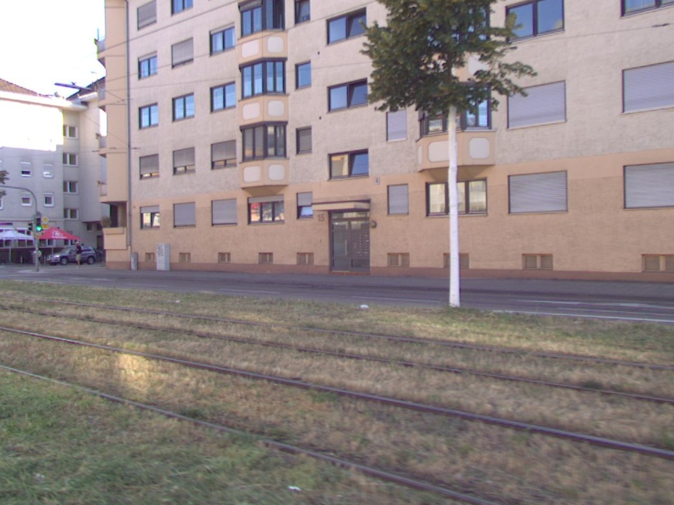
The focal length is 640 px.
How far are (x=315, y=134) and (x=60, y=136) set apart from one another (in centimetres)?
4336

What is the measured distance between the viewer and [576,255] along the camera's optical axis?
20095 mm

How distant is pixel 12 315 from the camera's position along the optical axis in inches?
576

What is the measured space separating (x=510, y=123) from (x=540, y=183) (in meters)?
2.23

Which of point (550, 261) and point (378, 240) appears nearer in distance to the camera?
point (550, 261)

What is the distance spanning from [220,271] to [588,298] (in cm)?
1842

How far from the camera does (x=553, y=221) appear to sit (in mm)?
20517

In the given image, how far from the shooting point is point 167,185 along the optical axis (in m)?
34.1

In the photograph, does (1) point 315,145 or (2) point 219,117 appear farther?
(2) point 219,117

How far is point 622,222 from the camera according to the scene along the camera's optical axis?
1920 centimetres

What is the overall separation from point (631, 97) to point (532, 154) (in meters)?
3.28

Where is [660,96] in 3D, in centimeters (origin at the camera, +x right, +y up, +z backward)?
(915, 432, -1852)

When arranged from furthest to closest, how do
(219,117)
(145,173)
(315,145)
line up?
1. (145,173)
2. (219,117)
3. (315,145)

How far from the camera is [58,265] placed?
53.0m

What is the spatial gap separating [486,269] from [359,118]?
7.91 m

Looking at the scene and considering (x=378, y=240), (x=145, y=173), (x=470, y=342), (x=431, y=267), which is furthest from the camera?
(x=145, y=173)

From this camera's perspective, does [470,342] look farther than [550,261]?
No

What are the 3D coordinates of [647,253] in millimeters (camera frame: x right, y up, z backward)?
(8860, -12, -18797)

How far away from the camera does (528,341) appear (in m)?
9.68

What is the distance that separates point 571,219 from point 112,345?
15.0 meters

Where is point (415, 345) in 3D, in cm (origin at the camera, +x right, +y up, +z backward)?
(113, -130, -945)

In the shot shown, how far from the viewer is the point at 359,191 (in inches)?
1005

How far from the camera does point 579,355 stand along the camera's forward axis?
8.42 m
